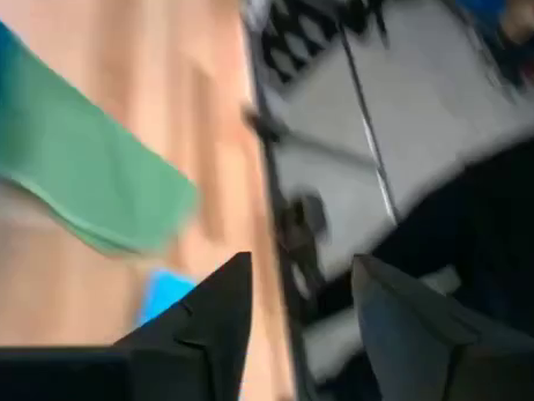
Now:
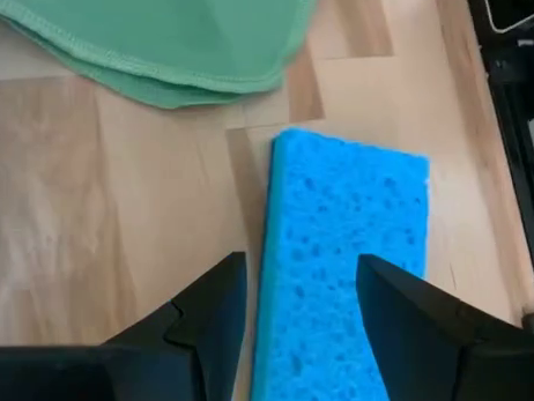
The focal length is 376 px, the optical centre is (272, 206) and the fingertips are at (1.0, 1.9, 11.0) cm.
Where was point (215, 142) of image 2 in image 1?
[123, 275]
